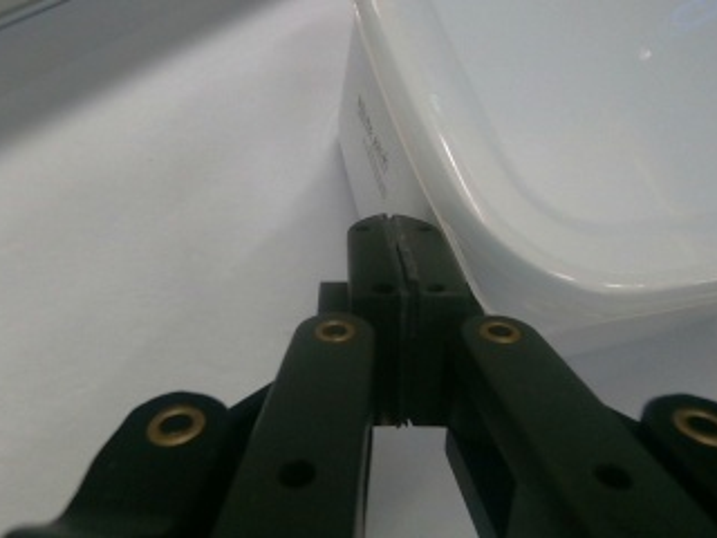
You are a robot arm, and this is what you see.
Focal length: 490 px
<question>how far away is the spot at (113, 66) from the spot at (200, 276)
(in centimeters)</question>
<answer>8.7 cm</answer>
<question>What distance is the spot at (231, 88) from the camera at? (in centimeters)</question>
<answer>17.0 cm</answer>
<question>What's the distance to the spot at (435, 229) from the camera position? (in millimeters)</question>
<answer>104 mm</answer>
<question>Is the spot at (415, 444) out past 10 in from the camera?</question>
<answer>no</answer>
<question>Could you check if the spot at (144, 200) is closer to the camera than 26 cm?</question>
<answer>yes</answer>
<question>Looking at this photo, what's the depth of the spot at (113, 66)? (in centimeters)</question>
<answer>16.6 cm</answer>
